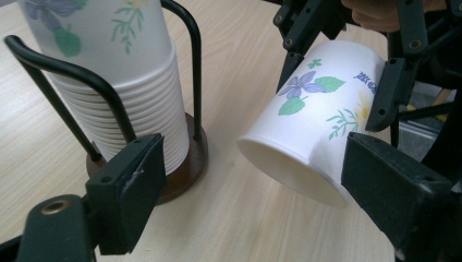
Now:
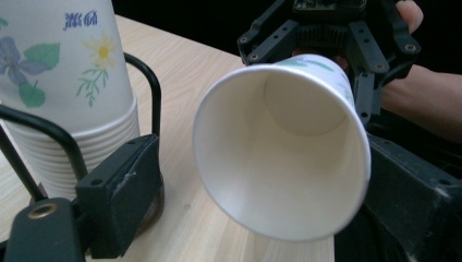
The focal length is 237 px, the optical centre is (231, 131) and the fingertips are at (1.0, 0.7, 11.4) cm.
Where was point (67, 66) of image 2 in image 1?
[98, 4]
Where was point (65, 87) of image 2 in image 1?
[99, 31]
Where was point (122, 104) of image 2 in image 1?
[160, 51]
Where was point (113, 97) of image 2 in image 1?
[150, 43]
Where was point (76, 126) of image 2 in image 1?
[116, 75]
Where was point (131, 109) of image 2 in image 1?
[170, 59]
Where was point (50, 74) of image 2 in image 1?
[82, 15]
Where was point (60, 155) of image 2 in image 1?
[104, 109]
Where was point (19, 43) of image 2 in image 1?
out of view
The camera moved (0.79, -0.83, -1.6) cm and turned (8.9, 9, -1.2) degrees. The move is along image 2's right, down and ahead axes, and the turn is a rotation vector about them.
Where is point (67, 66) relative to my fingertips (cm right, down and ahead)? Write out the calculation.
Match in image 1: (98, 4)
Lens distortion: small
Corrected for the turn = (98, 4) rotated by (-8.9, -9, 1.2) degrees = (59, 35)
Shift in y = 35 - 66 = -31 px
Pixels from centre = 35 - 131 = -96 px
Depth = (focal length * move down - pixels from centre * move ahead) / shift = (237 * (-0.83) - (-96) * (-1.6)) / (-31) = (-196.71 - 153.6) / (-31) = -350.31 / (-31) = 11.3 cm
Right of the camera = (x - centre x) * depth / focal length = (67 - 231) * 11.3 / 237 = -7.8 cm
Down from the camera = (y - centre y) * depth / focal length = (66 - 131) * 11.3 / 237 = -3.1 cm
Offset = (right, down, depth) - fingertips = (-7.8, -3.1, 11.3) - (1.0, 0.7, 11.4) = (-8.8, -3.8, -0.1) cm
If I closed now, would that point be between the fingertips? no
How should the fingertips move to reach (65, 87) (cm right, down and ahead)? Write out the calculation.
Match in image 1: (99, 31)
Lens distortion: small
Corrected for the turn = (99, 31) rotated by (-8.9, -9, 1.2) degrees = (56, 61)
Shift in y = 61 - 87 = -26 px
Pixels from centre = 61 - 131 = -70 px
Depth = (focal length * move down - pixels from centre * move ahead) / shift = (237 * (-0.83) - (-70) * (-1.6)) / (-26) = (-196.71 - 112) / (-26) = -308.71 / (-26) = 11.9 cm
Right of the camera = (x - centre x) * depth / focal length = (65 - 231) * 11.9 / 237 = -8.3 cm
Down from the camera = (y - centre y) * depth / focal length = (87 - 131) * 11.9 / 237 = -2.2 cm
Offset = (right, down, depth) - fingertips = (-8.3, -2.2, 11.9) - (1.0, 0.7, 11.4) = (-9.3, -2.9, 0.5) cm
If I closed now, would that point be between the fingertips? no
